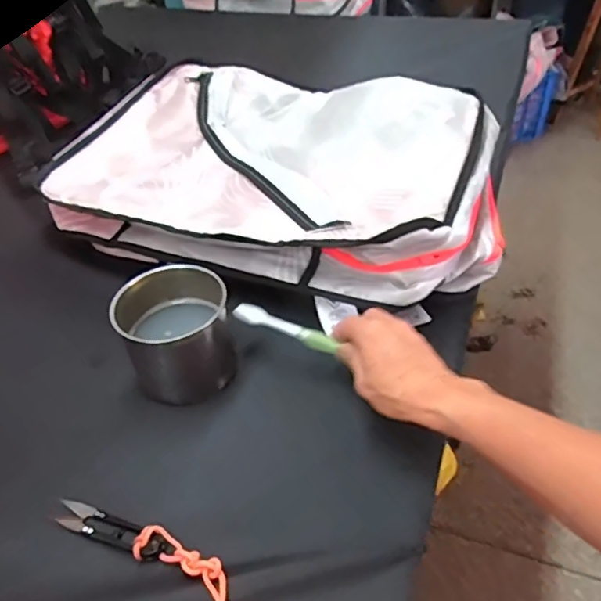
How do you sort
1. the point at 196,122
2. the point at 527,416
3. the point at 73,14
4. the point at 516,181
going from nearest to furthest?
the point at 527,416 → the point at 196,122 → the point at 73,14 → the point at 516,181

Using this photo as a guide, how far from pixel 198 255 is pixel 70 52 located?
23.51 inches

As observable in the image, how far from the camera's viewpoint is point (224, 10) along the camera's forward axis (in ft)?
5.106

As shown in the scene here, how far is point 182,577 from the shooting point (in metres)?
0.397

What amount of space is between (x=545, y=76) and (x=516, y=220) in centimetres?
74.3

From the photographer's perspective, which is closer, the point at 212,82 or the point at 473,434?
the point at 473,434

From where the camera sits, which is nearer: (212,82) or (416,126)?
(416,126)

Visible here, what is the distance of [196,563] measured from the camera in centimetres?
39.6

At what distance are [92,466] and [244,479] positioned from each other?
140 mm

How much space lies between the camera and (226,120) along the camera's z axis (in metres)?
0.774

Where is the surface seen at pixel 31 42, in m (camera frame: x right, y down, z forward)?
(-0.435, -0.417, 0.889)

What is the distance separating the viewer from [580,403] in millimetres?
1404

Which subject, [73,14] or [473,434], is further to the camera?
[73,14]

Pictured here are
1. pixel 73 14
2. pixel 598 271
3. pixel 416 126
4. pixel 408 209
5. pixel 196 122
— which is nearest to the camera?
pixel 408 209

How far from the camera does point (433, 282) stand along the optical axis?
1.851 ft

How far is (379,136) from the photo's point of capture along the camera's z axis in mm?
683

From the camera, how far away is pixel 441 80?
4.111 feet

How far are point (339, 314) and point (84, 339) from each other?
0.286m

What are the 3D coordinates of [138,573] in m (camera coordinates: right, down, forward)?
(-0.118, 0.199, 0.400)

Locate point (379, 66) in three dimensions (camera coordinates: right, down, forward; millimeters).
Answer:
(198, -586, 1373)

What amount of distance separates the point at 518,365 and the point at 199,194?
3.673 ft

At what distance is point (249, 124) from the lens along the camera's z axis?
76.8cm

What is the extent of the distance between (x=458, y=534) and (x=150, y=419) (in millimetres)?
866
